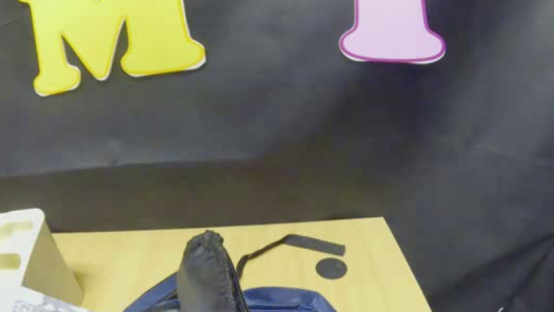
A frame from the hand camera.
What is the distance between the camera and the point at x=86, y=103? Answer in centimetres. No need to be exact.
59 centimetres from the camera.

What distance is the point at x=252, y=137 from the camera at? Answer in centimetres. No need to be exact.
Somewhere near 61 centimetres.

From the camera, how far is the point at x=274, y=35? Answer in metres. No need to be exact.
I'd say 0.53 metres.

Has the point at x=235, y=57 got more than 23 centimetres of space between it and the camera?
yep

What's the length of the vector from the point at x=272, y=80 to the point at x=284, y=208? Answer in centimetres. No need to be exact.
Looks like 29 centimetres.

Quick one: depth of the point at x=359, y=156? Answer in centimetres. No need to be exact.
63 centimetres from the camera.

